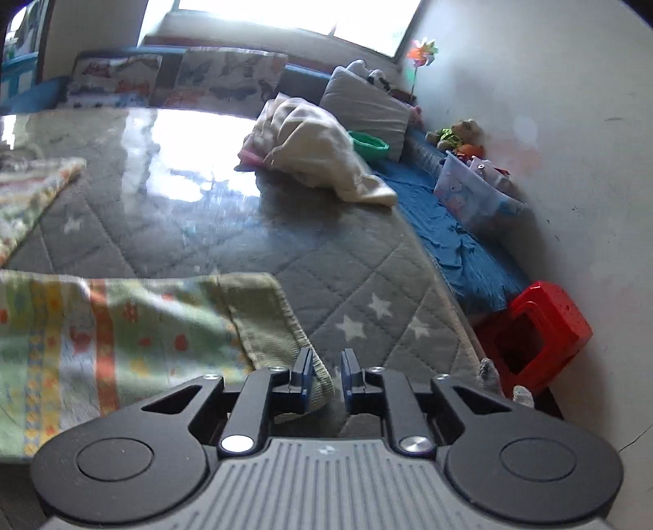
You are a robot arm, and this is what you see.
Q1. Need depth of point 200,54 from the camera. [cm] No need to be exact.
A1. About 121cm.

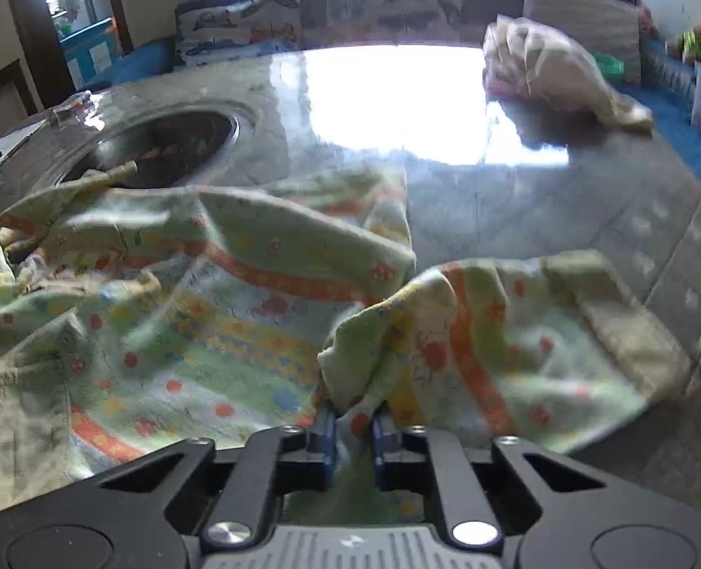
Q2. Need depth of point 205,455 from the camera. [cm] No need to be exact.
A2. About 8cm.

